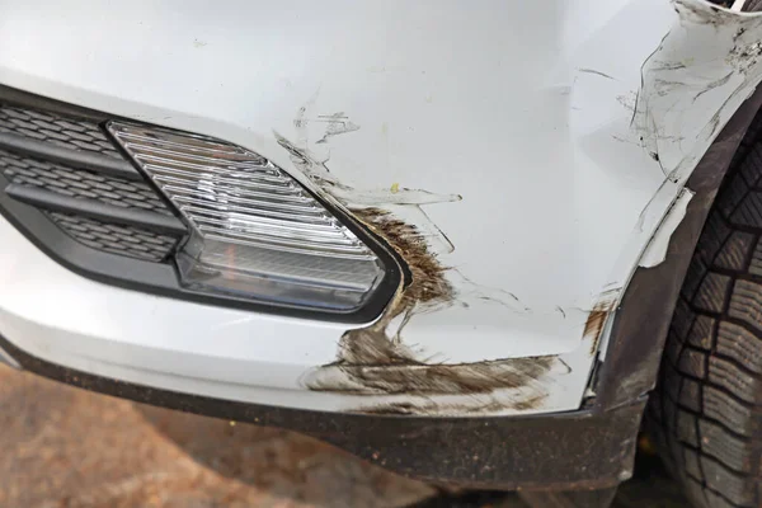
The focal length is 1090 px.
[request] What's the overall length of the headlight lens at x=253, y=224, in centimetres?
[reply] 27.0 cm.
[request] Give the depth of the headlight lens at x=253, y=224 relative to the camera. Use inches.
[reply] 37.2 in.
